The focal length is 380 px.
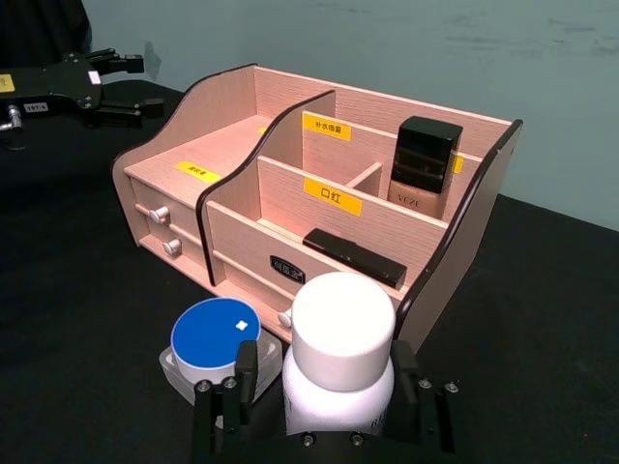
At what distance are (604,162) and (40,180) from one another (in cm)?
65.6

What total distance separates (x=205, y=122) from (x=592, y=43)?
0.378 meters

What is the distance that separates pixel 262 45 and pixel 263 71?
0.228 m

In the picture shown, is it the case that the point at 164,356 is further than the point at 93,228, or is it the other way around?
the point at 93,228

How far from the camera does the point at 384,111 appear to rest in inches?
13.37

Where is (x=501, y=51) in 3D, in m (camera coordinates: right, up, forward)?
(0.207, 0.193, 0.402)

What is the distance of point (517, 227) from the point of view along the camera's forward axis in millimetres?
403

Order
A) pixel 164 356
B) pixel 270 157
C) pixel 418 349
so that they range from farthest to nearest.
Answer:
pixel 270 157 → pixel 418 349 → pixel 164 356

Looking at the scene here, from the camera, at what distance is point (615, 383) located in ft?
0.854

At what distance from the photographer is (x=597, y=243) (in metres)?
0.381

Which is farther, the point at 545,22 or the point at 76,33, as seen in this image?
the point at 76,33

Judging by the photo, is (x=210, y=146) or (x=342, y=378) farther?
(x=210, y=146)

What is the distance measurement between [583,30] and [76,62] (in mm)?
489

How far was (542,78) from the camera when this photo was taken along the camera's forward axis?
0.392 m

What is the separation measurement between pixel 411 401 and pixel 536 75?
1.311 feet

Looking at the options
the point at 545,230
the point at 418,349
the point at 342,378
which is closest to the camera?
the point at 342,378

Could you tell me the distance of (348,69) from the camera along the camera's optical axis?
52.2cm

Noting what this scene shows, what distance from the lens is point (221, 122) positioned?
40.2 centimetres

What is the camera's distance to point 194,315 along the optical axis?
9.37 inches

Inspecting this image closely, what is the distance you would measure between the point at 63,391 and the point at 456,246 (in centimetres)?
27.7

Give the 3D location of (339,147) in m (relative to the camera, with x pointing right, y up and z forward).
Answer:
(0.028, 0.072, 0.324)

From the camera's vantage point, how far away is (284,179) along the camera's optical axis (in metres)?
0.295

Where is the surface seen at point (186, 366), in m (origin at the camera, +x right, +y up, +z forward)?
(-0.067, -0.075, 0.212)
